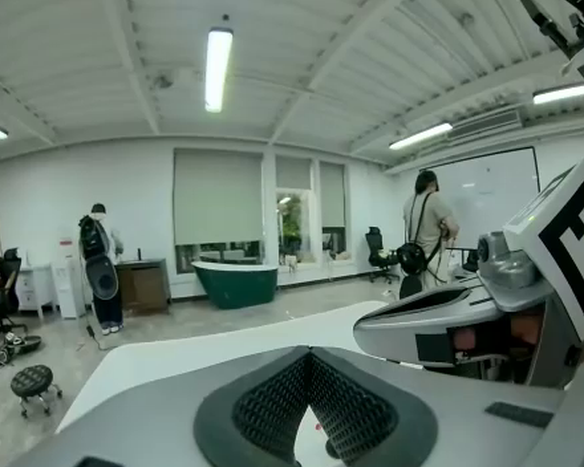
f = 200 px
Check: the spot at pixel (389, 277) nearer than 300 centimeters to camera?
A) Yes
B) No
B)
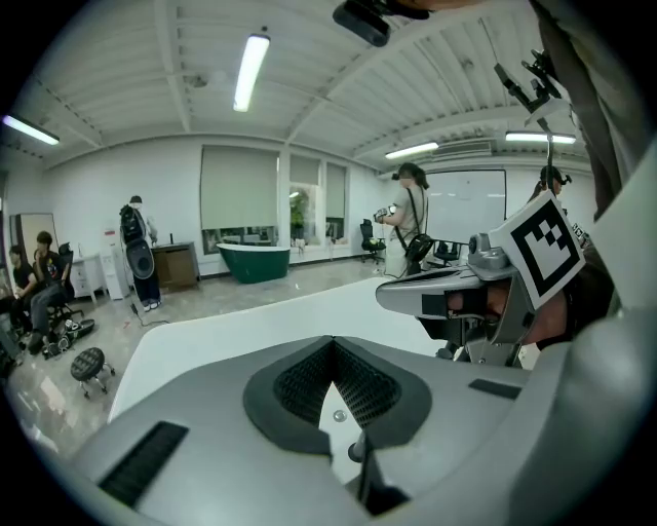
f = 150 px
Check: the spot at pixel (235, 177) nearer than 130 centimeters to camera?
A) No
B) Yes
A)
